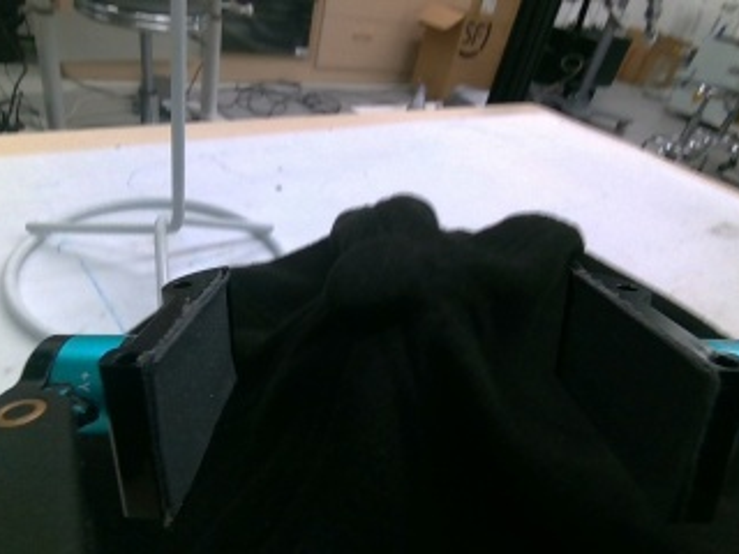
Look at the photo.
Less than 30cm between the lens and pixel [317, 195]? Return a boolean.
False
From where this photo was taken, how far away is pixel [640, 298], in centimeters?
It's about 8.9cm away.
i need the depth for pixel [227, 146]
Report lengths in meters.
Roughly 0.402m from the viewpoint.
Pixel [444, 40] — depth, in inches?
I'd say 116.3in.
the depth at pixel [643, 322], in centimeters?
Estimated at 8.2cm.
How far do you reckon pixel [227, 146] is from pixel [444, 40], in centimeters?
My estimate is 291.0cm.
